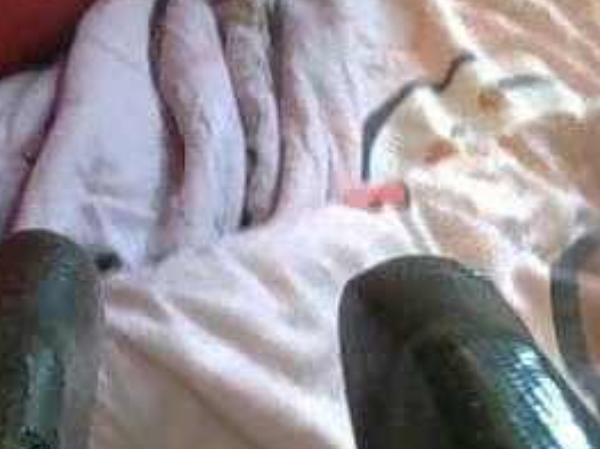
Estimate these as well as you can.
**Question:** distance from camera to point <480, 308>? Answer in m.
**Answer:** About 0.085 m.

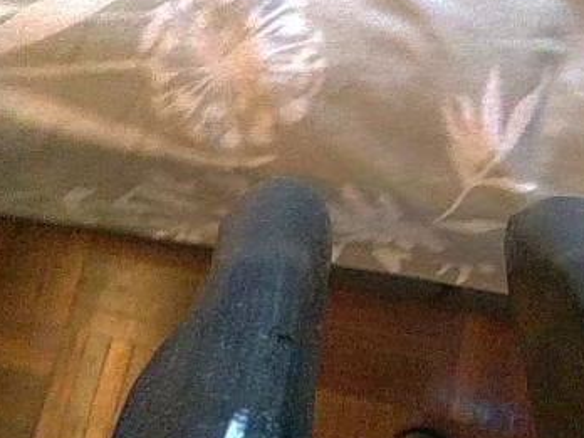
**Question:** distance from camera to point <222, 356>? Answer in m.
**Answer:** About 0.063 m.

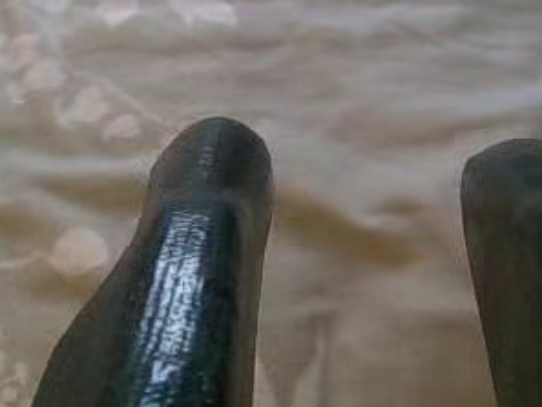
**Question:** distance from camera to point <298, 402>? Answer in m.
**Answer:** About 0.267 m.

